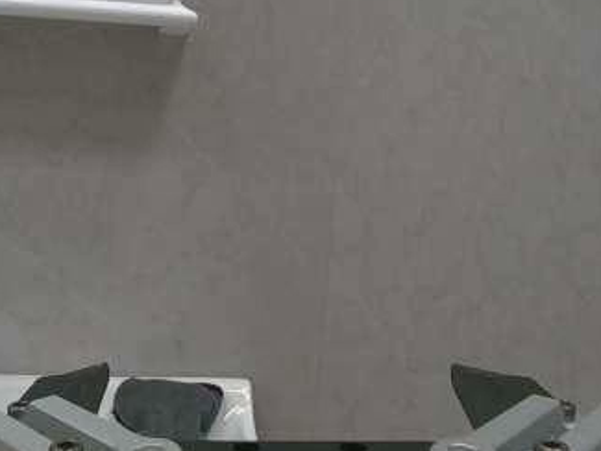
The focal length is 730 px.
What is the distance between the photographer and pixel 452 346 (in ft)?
2.77

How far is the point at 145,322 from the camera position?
765 mm

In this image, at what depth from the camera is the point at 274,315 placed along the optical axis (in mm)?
794

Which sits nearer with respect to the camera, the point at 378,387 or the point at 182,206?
the point at 182,206

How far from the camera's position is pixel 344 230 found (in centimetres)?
79.2

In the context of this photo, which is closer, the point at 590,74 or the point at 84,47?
the point at 84,47

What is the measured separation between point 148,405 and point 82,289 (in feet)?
0.47

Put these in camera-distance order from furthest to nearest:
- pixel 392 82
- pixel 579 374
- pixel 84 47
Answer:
pixel 579 374 → pixel 392 82 → pixel 84 47

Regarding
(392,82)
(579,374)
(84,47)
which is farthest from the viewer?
(579,374)

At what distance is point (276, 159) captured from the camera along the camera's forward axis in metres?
0.76

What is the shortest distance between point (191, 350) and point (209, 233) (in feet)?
0.43

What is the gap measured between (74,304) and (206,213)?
168 millimetres

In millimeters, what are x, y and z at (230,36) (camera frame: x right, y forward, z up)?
(-72, 725, 192)

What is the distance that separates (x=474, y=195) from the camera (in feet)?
2.67

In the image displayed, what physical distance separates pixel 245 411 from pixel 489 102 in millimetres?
421

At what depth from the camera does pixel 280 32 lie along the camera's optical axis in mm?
735

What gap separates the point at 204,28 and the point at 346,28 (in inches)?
5.79

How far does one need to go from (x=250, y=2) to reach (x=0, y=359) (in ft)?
1.48

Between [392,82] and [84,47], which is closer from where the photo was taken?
[84,47]

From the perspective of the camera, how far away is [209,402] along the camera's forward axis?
2.387 feet

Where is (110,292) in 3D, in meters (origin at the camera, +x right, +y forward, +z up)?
(-0.201, 0.751, -0.071)

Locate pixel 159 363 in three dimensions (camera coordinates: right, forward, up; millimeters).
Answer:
(-153, 777, -149)

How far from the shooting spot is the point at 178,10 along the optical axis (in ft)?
1.99
